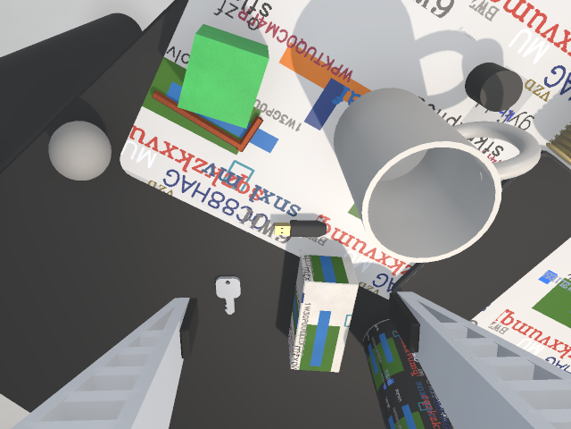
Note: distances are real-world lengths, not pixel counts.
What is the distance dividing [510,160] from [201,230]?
21.7cm

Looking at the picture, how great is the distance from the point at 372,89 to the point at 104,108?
0.182 meters

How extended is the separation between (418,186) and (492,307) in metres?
0.160

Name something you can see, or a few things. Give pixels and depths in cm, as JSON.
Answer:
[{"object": "mug", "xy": [426, 183], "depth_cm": 31.9}, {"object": "cube", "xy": [223, 76], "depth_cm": 26.5}, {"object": "ball", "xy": [79, 150], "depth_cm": 28.7}, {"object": "plug", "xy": [301, 228], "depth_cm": 35.2}, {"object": "cap", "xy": [493, 87], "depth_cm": 29.6}, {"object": "box", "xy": [321, 312], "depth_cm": 36.0}]

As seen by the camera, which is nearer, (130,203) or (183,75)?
(183,75)

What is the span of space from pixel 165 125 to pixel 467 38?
205mm

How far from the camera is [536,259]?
1.251 ft

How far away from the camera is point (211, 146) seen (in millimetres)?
329

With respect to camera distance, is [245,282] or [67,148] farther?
[245,282]

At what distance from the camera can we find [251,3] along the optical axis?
28.6 centimetres

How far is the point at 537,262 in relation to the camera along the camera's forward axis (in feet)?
1.256

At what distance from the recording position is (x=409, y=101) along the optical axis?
0.289 metres

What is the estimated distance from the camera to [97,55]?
0.614 metres

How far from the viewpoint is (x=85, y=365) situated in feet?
1.400

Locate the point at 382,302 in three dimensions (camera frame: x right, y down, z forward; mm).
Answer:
(82, 75, 406)

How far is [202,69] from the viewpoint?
262 mm

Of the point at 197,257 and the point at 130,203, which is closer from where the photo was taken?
the point at 130,203

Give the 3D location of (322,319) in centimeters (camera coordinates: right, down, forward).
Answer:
(2.8, 8.1, 36.4)
